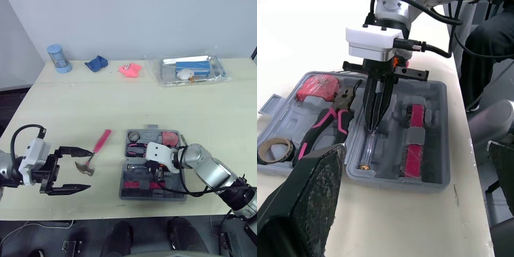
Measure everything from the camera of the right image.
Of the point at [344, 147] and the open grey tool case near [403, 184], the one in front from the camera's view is the point at [344, 147].
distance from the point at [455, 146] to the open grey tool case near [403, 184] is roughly ten centimetres
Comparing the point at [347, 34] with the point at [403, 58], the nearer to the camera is the point at [347, 34].
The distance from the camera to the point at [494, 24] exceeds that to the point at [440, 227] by sixty-four centimetres.
